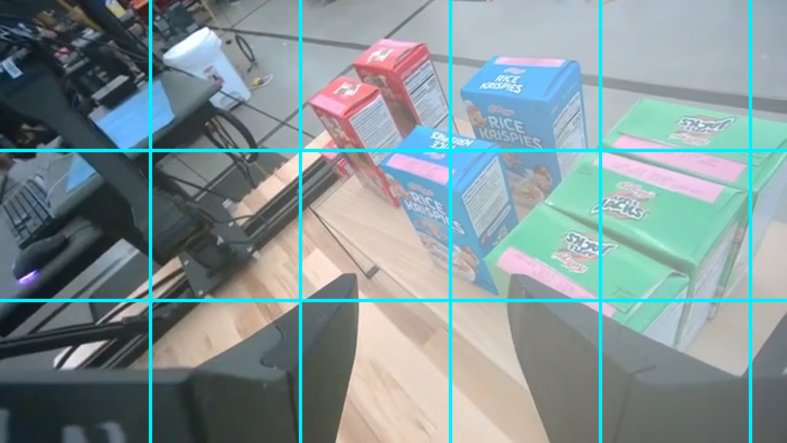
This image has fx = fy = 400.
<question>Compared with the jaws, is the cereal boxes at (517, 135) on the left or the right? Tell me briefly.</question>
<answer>Right for the cereal boxes at (517, 135).</answer>
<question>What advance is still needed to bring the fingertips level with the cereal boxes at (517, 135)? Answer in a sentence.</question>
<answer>That'd be 0.206 metres.</answer>
